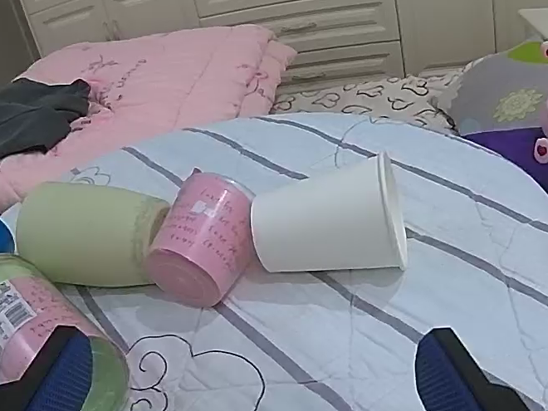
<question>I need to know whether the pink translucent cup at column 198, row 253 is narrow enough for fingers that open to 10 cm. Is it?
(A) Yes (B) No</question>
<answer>A</answer>
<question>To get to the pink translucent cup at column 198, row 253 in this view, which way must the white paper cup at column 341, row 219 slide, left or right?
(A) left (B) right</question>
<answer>A</answer>
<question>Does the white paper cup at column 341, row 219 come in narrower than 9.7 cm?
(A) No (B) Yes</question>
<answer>B</answer>
